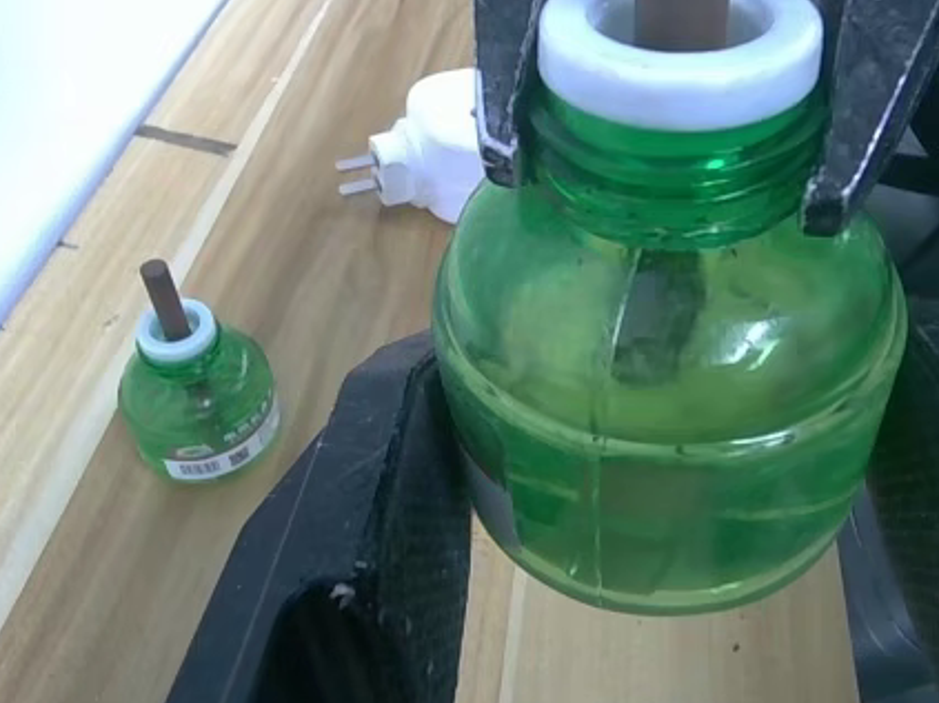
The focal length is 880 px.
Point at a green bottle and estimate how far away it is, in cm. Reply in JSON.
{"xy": [669, 367], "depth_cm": 6.6}
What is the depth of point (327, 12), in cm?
45.4
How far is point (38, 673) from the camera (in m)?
0.233
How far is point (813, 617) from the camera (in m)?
0.261
